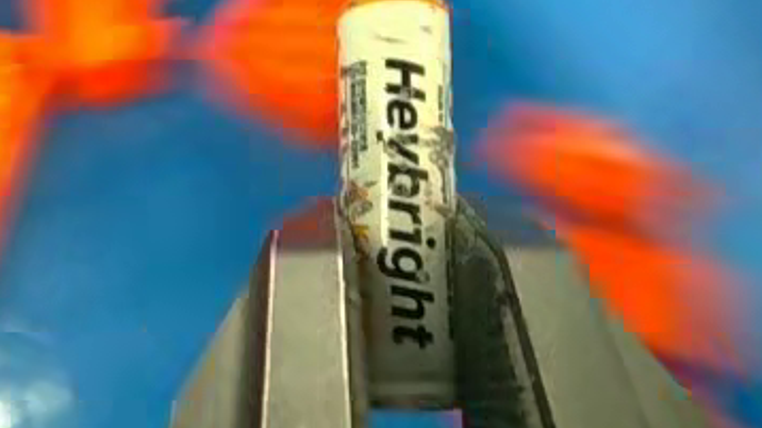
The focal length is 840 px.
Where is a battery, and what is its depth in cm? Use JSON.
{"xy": [399, 192], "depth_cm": 9.2}
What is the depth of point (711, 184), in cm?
15.0
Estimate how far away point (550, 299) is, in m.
0.070
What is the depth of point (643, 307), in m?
0.145
